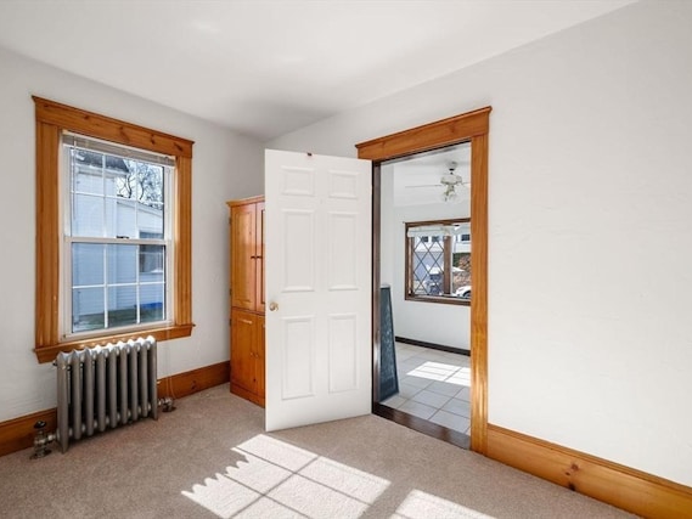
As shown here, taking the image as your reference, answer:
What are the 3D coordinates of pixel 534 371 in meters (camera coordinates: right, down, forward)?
(1.17, 0.70, 1.98)

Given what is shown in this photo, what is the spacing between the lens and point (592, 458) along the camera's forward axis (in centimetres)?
177

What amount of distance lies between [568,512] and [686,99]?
7.11 ft

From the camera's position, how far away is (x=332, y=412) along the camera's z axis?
2.65 m

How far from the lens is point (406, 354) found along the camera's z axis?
490 cm

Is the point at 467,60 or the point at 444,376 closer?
the point at 467,60

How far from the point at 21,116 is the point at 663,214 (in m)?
3.95

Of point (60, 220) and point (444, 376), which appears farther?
point (444, 376)

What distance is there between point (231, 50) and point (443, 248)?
4.55 meters

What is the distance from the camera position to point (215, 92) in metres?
2.73

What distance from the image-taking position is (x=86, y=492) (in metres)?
1.84

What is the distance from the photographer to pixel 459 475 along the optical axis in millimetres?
1949

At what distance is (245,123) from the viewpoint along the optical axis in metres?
3.32

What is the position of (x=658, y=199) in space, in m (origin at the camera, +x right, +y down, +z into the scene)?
(1.60, -0.30, 1.61)

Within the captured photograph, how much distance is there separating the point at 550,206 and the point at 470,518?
5.81 ft

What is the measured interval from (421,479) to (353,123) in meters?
2.78

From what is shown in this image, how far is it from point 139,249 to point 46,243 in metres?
0.64

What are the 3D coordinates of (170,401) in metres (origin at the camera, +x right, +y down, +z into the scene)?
(-1.49, 1.21, 2.81)

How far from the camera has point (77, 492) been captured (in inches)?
72.4

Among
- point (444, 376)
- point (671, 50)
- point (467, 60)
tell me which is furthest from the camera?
point (444, 376)

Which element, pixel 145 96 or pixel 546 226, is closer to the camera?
pixel 546 226

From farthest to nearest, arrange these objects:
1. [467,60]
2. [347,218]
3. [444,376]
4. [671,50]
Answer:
[444,376] > [347,218] > [467,60] > [671,50]

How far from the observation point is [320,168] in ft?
8.63
